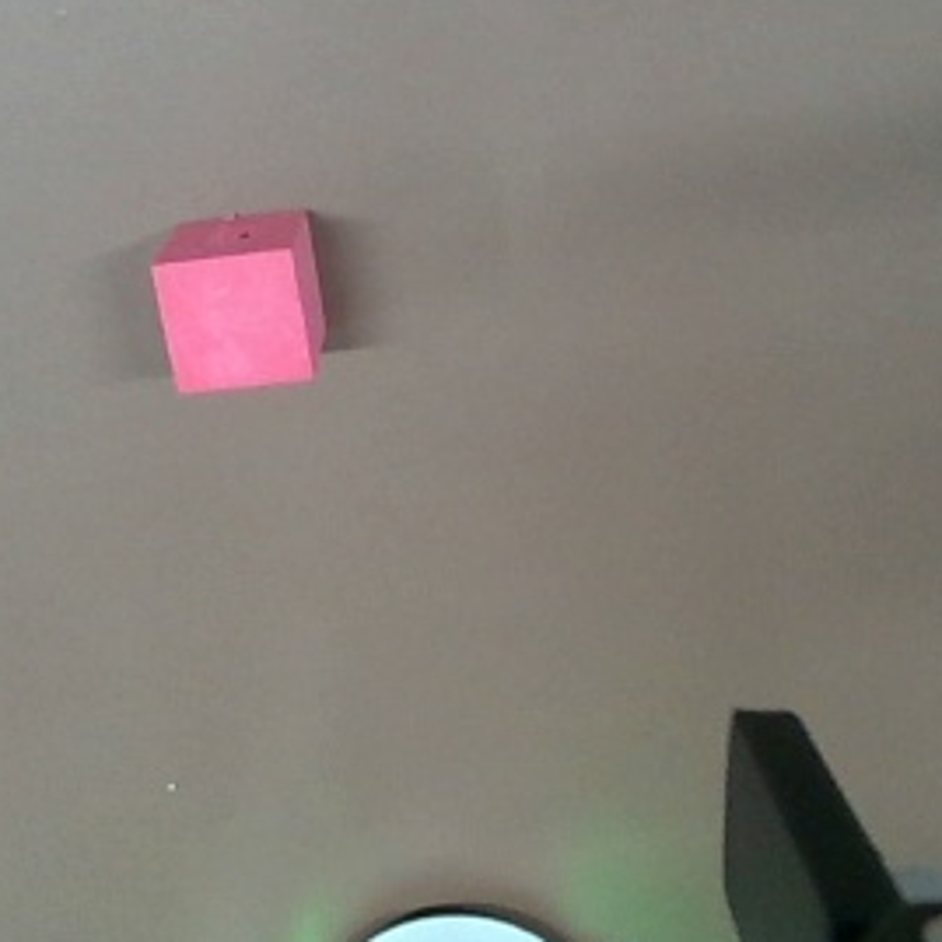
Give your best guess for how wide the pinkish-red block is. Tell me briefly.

roughly 0.066 metres

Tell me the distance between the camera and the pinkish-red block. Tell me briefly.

It's roughly 0.564 metres from the lens.

